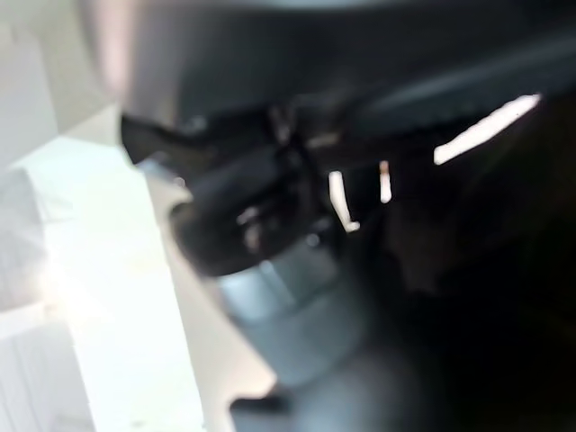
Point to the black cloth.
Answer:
(478, 297)

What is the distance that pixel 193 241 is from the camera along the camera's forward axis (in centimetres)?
7.2

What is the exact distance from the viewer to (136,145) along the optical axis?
7.0 centimetres

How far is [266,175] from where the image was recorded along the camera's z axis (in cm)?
6.7

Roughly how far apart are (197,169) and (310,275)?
0.039 meters

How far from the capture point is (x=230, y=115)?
65mm

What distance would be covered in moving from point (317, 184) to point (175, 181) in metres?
0.037

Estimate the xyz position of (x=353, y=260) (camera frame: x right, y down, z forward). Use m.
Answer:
(0.018, 0.010, 0.075)

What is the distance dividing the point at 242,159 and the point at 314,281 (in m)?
0.035

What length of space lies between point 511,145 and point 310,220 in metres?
0.113

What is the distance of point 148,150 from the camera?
69 mm

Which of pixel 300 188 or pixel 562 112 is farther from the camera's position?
pixel 562 112

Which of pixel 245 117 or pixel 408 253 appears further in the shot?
pixel 408 253

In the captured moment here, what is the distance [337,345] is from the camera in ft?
0.243

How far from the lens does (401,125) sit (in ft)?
0.216

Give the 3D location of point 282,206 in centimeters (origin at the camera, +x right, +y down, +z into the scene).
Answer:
(-0.1, -0.5, 6.9)

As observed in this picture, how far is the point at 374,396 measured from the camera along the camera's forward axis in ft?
0.246

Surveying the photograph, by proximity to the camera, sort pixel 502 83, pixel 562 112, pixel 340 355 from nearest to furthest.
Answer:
1. pixel 502 83
2. pixel 340 355
3. pixel 562 112
